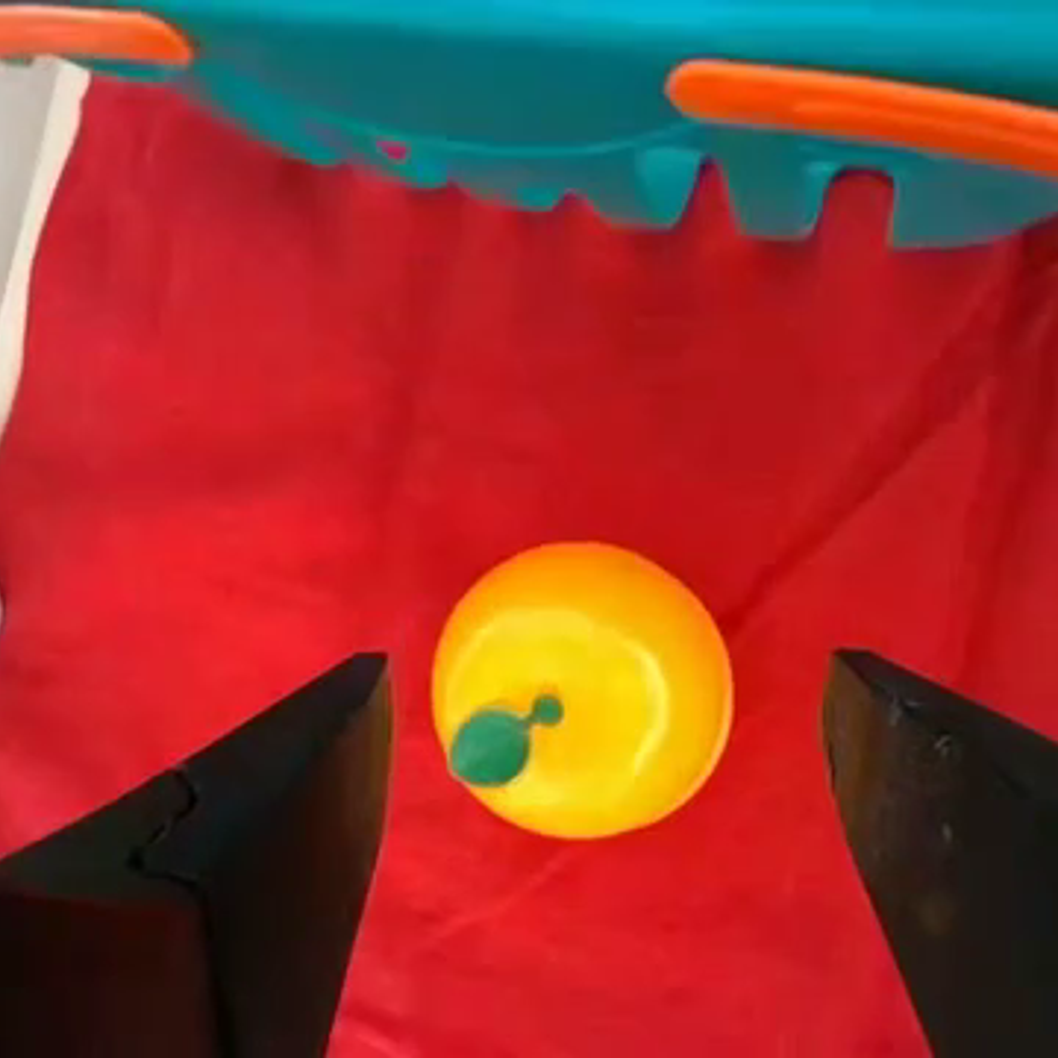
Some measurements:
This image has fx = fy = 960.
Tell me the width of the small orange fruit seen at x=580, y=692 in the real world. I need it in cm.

I'd put it at 5.0 cm.

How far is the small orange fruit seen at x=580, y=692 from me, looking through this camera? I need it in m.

The small orange fruit seen at x=580, y=692 sits about 0.151 m away.

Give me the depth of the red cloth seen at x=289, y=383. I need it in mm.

Approximately 220 mm.

